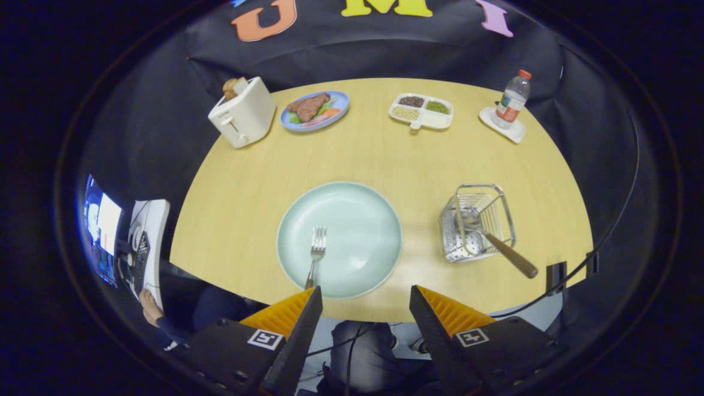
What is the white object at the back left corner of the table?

It is a white toaster with bread sticking out of the top.

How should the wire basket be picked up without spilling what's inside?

Grip it gently by its frame and keep it upright so the utensil inside doesn't fall out.

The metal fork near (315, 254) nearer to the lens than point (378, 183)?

yes

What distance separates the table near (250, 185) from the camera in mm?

406

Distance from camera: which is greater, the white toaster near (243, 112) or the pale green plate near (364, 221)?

white toaster

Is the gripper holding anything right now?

No, its jaws are open with nothing between them.

